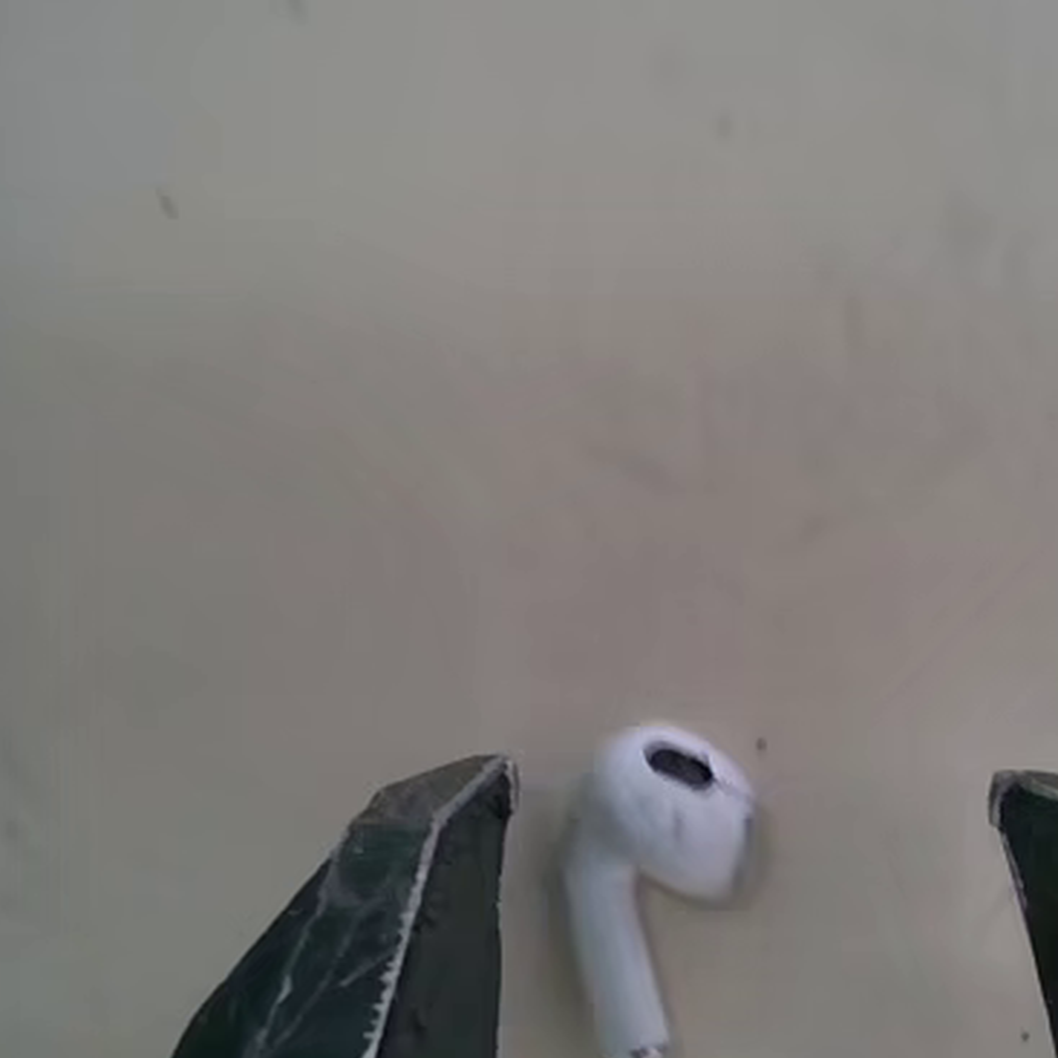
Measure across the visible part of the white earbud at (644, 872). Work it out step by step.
Physical size ≈ 2.6 cm
Edges: (591, 1002), (701, 738)
Size in pixels = √((701 − 591)² + (1002 − 738)²) = 286 px
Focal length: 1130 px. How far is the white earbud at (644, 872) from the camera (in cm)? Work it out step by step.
Distance from the camera = focal length × physical size ÷ size in pixels = 1130 × 2.6 ÷ 286 = 10.3 cm
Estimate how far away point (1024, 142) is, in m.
0.119
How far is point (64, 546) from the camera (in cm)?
10.7
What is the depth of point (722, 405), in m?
0.112
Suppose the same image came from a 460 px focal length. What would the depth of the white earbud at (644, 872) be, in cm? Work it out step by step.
Distance from the camera = focal length × physical size ÷ size in pixels = 460 × 2.6 ÷ 286 = 4.2 cm
